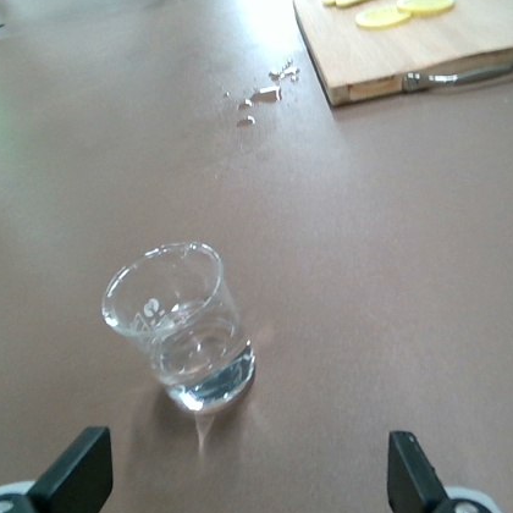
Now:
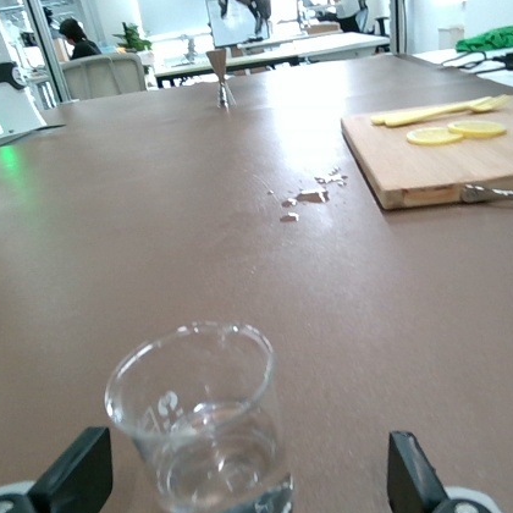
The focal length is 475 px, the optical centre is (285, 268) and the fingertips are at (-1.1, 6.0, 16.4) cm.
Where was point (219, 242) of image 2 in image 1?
[182, 154]
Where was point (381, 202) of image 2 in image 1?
[329, 98]
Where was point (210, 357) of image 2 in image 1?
[177, 269]
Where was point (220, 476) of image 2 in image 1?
[199, 354]
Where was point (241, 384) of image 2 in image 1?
[203, 287]
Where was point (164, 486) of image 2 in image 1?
[158, 366]
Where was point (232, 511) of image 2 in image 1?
[212, 375]
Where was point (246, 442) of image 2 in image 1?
[214, 327]
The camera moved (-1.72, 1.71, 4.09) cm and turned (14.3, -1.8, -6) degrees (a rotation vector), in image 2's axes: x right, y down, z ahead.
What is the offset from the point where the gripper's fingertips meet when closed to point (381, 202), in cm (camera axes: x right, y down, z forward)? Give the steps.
Match in image 1: (329, 98)
Lens distortion: small
Corrected for the turn = (329, 98) rotated by (-14.3, 1.8, 6) degrees = (352, 228)
Shift in x = 352 - 381 = -29 px
Pixels from centre = 352 - 285 = 67 px
Depth = (focal length * move right - pixels from centre * move ahead) / shift = (475 * (-1.72) - 67 * 4.09) / (-29) = (-817 - 274.03) / (-29) = -1091.03 / (-29) = 37.6 cm
Right of the camera = (x - centre x) * depth / focal length = (381 - 285) * 37.6 / 475 = 7.6 cm
Down from the camera = (y - centre y) * depth / focal length = (202 - 268) * 37.6 / 475 = -5.2 cm
From the fingertips = (right, down, depth) - fingertips = (7.6, -5.2, 37.6) - (-1.1, 6.0, 16.4) = (8.7, -11.2, 21.2) cm
Would closing now pinch that exact spot? no
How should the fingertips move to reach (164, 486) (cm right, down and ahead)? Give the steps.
Match in image 1: (158, 366)
Lens distortion: small
Corrected for the turn = (158, 366) rotated by (-14.3, 1.8, 6) degrees = (147, 483)
Shift in x = 147 - 164 = -17 px
Pixels from centre = 147 - 285 = -138 px
Depth = (focal length * move right - pixels from centre * move ahead) / shift = (475 * (-1.72) - (-138) * 4.09) / (-17) = (-817 - (-564.42)) / (-17) = -252.58 / (-17) = 14.9 cm
Right of the camera = (x - centre x) * depth / focal length = (164 - 285) * 14.9 / 475 = -3.8 cm
Down from the camera = (y - centre y) * depth / focal length = (486 - 268) * 14.9 / 475 = 6.8 cm
From the fingertips = (right, down, depth) - fingertips = (-3.8, 6.8, 14.9) - (-1.1, 6.0, 16.4) = (-2.7, 0.8, -1.5) cm
Would closing now pinch that exact spot? maybe
